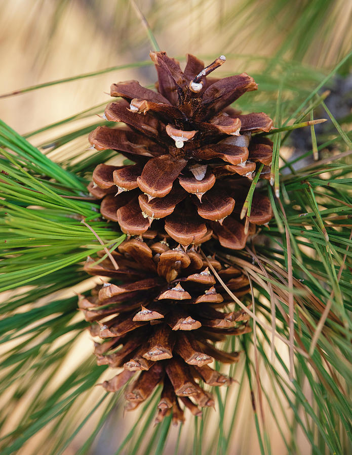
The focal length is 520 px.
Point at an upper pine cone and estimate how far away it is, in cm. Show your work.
Pixel: (183, 155)
Opposite edges: (163, 52), (195, 243)
Apparent span = √((195 − 163)² + (243 − 52)²) = 194 px
True span ≈ 8.6 cm
Distance = focal length × true span / apparent span = 520 × 8.6 / 194 = 23.1 cm
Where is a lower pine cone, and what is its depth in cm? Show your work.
Pixel: (163, 322)
Opposite edges: (145, 235), (183, 420)
Apparent span = √((183 − 145)² + (420 − 235)²) = 189 px
True span ≈ 8.7 cm
Distance = focal length × true span / apparent span = 520 × 8.7 / 189 = 23.9 cm
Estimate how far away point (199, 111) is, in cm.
23.0
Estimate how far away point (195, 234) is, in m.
0.222
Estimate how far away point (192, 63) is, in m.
0.245
